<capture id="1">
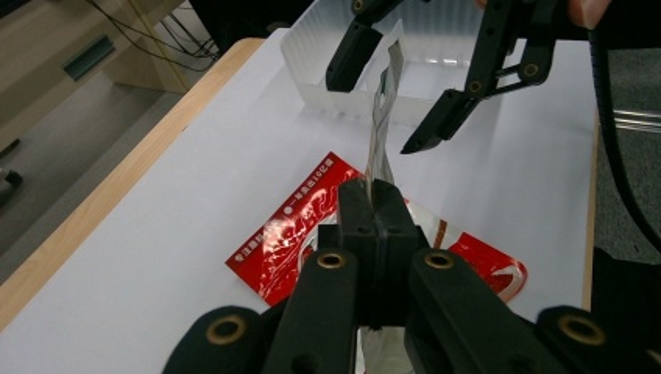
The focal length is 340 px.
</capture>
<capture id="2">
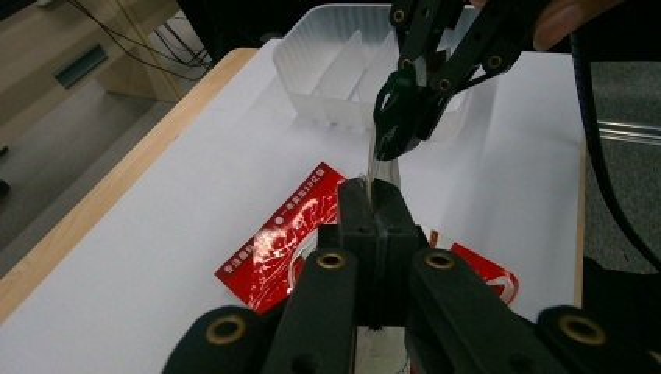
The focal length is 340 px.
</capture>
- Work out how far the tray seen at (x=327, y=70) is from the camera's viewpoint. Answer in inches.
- Somewhere near 16.8 inches.
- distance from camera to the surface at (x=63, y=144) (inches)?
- Estimated at 64.0 inches.
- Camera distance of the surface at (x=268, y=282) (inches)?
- That's 12.3 inches.
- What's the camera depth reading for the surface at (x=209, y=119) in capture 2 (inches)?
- Approximately 19.8 inches.
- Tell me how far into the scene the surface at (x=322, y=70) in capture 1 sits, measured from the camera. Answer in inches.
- 18.8 inches from the camera.
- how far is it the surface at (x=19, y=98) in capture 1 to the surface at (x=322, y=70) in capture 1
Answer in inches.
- Around 48.0 inches, point to point.
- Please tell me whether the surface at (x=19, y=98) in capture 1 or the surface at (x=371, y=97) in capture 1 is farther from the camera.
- The surface at (x=19, y=98) in capture 1 is deeper.
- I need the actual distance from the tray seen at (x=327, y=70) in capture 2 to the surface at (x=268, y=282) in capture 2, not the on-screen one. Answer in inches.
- It comes to 10.5 inches.
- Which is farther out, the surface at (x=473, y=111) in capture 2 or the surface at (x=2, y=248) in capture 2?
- Farther: the surface at (x=2, y=248) in capture 2
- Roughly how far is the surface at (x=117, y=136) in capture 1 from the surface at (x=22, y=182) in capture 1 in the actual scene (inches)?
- 17.7 inches or so.
